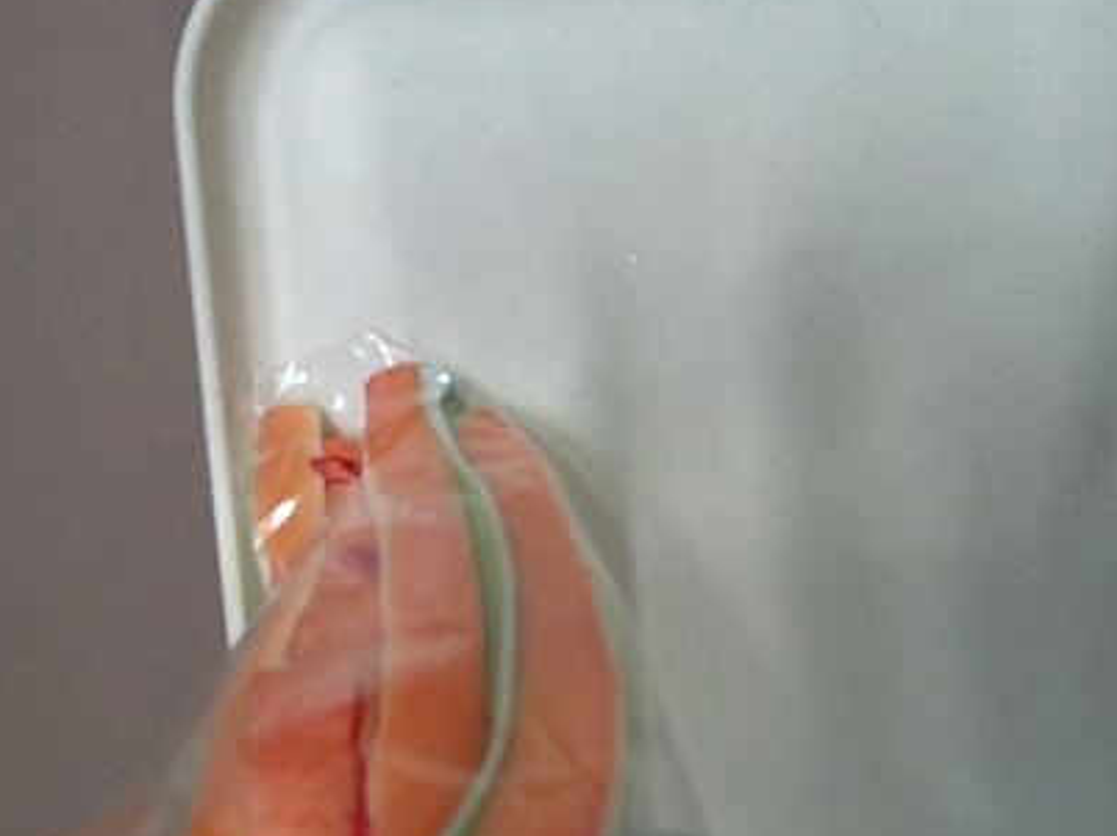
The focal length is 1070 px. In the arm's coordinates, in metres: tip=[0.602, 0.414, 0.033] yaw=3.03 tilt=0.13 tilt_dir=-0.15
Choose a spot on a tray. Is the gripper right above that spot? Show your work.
Tray: at (901, 195)
Where the gripper would land: (489, 679)
Gap right in the picture ≈ 0.069 m
Gap up in the picture ≈ 0.084 m
Picture right, in the arm's axes = (cos(yaw), sin(yaw)) = (cos(3.03), sin(3.03)) = (-0.994, 0.111)
Picture up, in the arm's axes = (-sin(yaw), cos(yaw)) = (-0.111, -0.994)
Move = gap right × picture right + gap up × picture up = 0.069 × (-0.994, 0.111) + 0.084 × (-0.111, -0.994) = (-0.078, -0.076) m
Target = tip + move = (0.602, 0.414) + (-0.078, -0.076) = (0.524, 0.338) m
Distance to move = √((-0.078)² + (-0.076)²) = 0.109 m
Lined up (within 0.02 m)? 0.109 ≥ 0.02, so no
